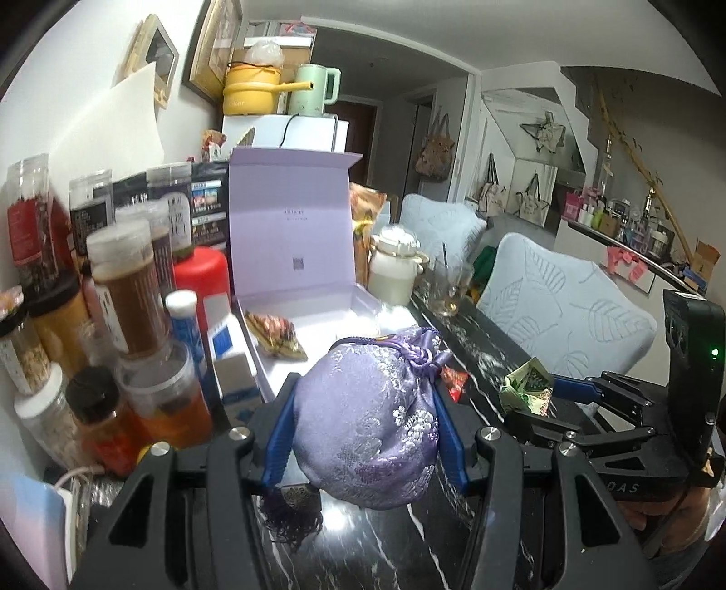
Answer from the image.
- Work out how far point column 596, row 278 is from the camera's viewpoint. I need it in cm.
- I'd say 44.6 cm.
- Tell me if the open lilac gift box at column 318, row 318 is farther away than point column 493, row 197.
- no
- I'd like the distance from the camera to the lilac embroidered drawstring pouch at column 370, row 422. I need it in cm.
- That's 8.4 cm.
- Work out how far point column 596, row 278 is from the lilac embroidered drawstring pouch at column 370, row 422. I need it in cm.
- Just about 63.2 cm.
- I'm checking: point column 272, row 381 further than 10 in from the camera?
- yes
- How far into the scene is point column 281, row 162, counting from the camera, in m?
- Estimated at 0.414 m.
